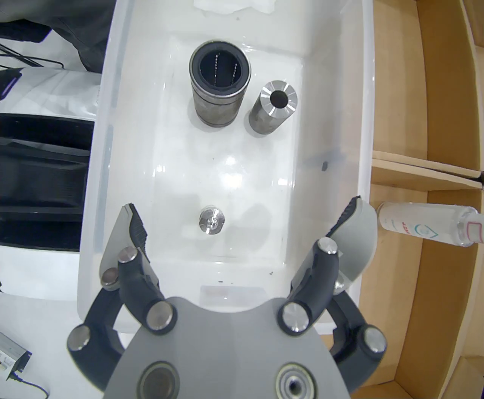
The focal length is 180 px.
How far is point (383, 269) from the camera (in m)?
0.25
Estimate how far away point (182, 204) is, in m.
0.21
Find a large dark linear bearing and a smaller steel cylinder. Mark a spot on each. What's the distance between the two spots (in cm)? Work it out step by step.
Large dark linear bearing: pixel (219, 88), depth ≈ 14.8 cm
Smaller steel cylinder: pixel (272, 107), depth ≈ 17.3 cm
Gap across the image ≈ 4.9 cm
Depth gap = 17.3 − 14.8 = 2.5 cm
Distance = √(gap across the image² + depth gap²) = √(4.9² + 2.5²) = 5.5 cm
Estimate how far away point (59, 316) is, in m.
0.41
